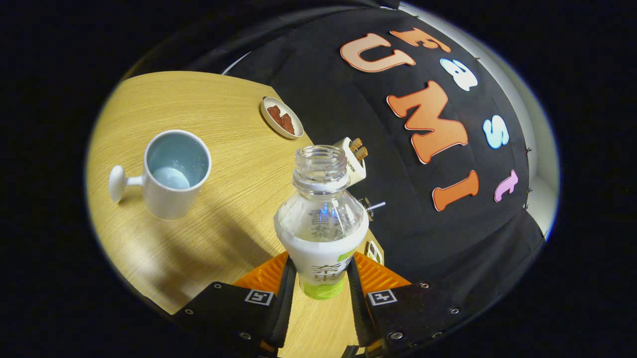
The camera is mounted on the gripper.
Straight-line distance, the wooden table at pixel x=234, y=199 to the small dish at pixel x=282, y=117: 0.427 metres.
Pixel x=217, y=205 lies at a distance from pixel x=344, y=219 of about 0.239 metres.
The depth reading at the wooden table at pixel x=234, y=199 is 0.271 metres.
